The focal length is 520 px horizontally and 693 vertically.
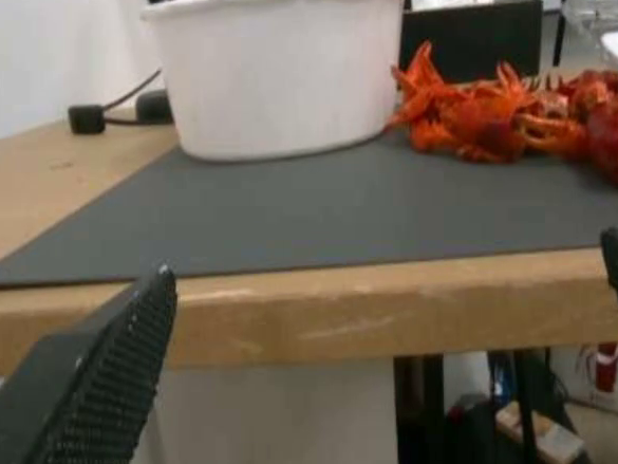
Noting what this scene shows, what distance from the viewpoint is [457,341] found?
7.80 inches

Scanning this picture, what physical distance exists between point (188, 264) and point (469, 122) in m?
0.188

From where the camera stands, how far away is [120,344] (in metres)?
0.094

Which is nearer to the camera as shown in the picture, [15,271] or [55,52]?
[15,271]

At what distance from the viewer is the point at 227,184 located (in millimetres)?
342

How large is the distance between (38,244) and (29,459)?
0.233m

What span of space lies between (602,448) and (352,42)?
49.28 inches

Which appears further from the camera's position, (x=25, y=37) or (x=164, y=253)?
(x=25, y=37)

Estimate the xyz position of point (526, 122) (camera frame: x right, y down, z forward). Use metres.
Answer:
(0.130, -0.049, 0.297)

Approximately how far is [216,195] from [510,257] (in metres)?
0.186

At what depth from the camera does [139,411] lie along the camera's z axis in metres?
0.100

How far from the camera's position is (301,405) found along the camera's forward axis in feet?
3.227

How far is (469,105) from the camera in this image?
1.056ft

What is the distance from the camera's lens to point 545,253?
20.5cm

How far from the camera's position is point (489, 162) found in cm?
31.4

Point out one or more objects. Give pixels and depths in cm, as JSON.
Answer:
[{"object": "white bowl", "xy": [284, 78], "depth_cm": 35.3}]

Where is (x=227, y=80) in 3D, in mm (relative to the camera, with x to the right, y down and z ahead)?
(-56, -79, 362)

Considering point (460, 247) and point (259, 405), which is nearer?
point (460, 247)
